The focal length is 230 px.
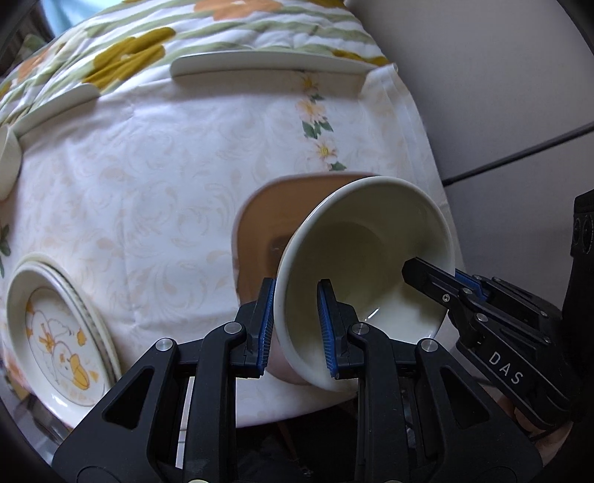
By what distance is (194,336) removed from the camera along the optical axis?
16.5 cm

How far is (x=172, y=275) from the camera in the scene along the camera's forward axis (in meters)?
0.169

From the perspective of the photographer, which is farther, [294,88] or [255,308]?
[294,88]

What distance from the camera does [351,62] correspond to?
0.218m

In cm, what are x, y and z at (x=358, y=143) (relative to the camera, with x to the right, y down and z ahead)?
(7.0, -10.0, 24.0)

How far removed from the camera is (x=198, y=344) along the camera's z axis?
2.77 inches

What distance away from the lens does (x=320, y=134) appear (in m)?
0.229

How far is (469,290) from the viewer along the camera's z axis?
0.307ft

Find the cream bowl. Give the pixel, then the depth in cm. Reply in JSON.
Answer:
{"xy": [368, 253], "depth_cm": 13.9}

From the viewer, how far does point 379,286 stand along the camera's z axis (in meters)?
0.141

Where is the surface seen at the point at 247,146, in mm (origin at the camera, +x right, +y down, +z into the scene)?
(-47, -81, 204)

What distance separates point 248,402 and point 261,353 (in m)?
0.152

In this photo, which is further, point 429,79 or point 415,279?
point 429,79

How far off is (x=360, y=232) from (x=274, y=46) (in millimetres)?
578

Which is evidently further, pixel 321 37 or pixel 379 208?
pixel 321 37

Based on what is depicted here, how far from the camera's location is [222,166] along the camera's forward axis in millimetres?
196

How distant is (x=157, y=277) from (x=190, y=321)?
47mm

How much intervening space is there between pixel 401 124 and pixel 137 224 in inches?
11.04
